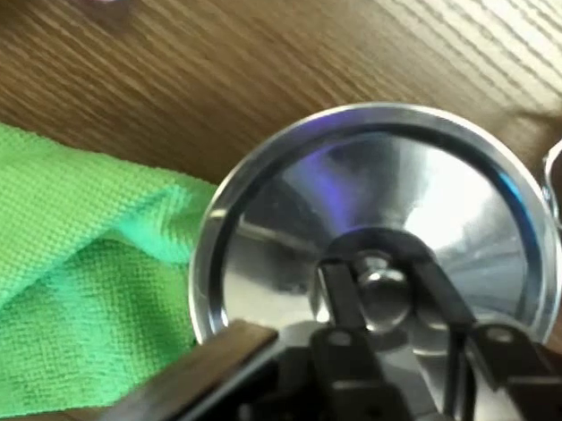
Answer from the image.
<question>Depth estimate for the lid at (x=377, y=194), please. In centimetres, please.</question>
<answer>18.1 cm.</answer>
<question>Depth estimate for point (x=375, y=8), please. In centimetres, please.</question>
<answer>21.1 cm.</answer>
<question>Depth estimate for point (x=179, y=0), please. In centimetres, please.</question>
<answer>20.8 cm.</answer>
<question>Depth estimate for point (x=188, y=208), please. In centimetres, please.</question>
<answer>19.4 cm.</answer>
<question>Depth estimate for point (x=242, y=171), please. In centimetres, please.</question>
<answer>17.8 cm.</answer>
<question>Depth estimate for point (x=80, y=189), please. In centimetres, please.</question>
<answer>18.8 cm.</answer>
